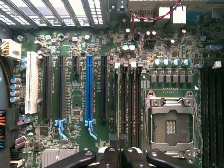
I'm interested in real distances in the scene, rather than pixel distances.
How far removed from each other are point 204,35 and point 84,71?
7.32 inches

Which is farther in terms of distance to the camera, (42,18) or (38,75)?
(38,75)

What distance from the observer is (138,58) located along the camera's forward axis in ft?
0.662

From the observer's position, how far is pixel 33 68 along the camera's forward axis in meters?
0.192

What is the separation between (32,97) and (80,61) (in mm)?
83

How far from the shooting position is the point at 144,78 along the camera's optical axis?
0.200 m

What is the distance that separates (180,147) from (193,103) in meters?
0.064

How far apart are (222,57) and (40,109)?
0.279 meters

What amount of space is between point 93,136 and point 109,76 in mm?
86

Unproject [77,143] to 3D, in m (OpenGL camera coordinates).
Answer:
(-0.049, -0.083, -0.197)

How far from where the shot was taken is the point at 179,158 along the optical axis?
18.9 centimetres

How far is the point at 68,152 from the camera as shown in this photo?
0.191 metres

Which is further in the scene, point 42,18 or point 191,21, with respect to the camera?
point 191,21

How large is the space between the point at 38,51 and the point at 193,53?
223 millimetres

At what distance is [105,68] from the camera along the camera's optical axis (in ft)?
0.639

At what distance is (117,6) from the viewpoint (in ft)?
0.586

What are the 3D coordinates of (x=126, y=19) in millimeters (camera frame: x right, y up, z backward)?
(21, 95, -197)

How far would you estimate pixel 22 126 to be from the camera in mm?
198

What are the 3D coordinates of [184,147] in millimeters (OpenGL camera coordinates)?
(102, -87, -190)

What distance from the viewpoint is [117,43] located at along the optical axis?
0.203m
